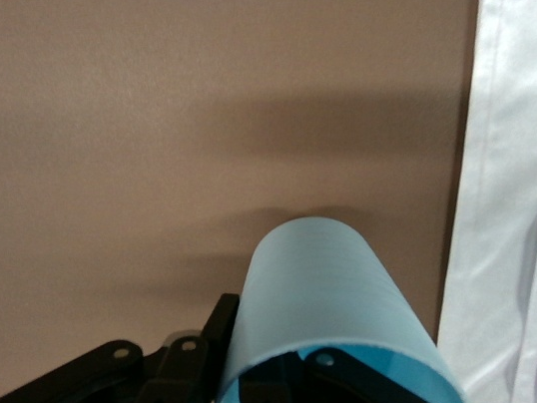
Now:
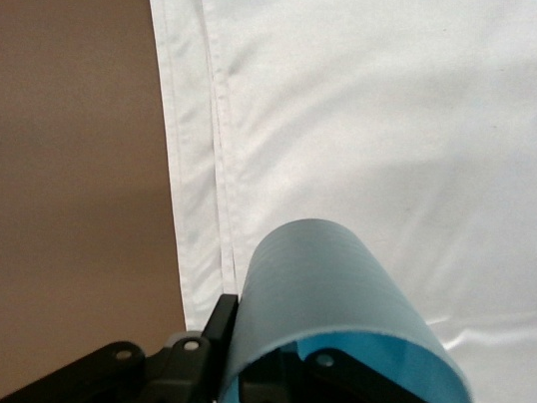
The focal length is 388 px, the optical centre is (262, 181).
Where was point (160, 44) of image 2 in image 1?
out of view
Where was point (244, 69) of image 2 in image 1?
out of view
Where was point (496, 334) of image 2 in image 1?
out of view
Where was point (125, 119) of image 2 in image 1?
[394, 105]
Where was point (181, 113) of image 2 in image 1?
[498, 102]
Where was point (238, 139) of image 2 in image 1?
out of view
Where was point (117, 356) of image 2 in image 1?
on the gripper
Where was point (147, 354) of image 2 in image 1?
on the gripper
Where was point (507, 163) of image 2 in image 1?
out of view
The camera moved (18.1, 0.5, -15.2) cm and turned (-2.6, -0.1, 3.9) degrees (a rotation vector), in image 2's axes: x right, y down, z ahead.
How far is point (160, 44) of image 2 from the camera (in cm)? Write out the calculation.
Match in image 1: out of view, so can't triangulate
Depth ≈ 32.1 cm
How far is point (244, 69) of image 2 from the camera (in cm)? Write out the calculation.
Match in image 1: out of view, so can't triangulate
Depth ≈ 32.4 cm
